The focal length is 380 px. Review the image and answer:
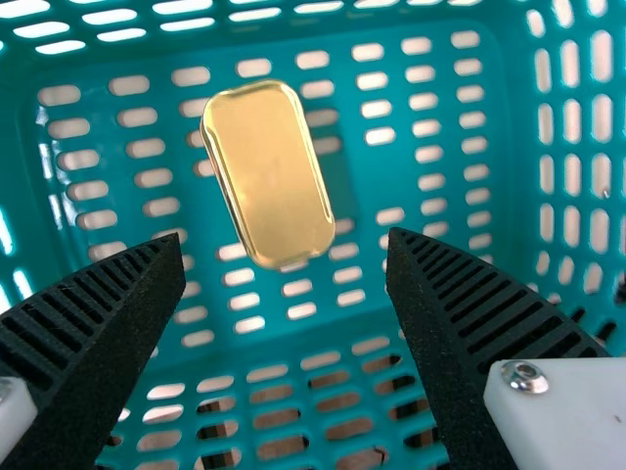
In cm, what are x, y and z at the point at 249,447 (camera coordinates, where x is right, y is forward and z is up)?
(-3.2, 19.5, -11.3)

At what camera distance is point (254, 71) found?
0.229 meters

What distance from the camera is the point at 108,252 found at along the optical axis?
0.768 ft

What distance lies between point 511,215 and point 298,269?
0.168m

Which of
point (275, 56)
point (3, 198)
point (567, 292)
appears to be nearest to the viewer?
point (3, 198)

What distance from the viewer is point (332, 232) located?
209mm

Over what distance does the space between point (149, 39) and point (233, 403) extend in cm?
21.0

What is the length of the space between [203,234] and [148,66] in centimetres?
10.3

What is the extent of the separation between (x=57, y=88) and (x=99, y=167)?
47 millimetres

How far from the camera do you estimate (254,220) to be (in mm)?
200

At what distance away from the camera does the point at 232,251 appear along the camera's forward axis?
25.0 centimetres

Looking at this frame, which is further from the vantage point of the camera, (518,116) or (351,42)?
(518,116)

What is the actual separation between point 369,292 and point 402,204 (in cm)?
6.8

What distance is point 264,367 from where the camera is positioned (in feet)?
0.807

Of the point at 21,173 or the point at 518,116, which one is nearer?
the point at 21,173

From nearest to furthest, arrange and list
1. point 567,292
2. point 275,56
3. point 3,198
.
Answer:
point 3,198 < point 275,56 < point 567,292

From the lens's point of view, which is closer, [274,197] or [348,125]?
[274,197]

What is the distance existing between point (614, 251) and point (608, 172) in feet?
0.155

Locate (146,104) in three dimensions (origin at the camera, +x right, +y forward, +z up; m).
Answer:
(-0.097, 0.221, 0.073)

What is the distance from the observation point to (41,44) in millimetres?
187

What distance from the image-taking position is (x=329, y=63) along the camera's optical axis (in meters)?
0.237

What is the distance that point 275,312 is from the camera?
0.871 ft

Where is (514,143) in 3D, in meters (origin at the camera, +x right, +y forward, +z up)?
(0.147, 0.276, 0.062)
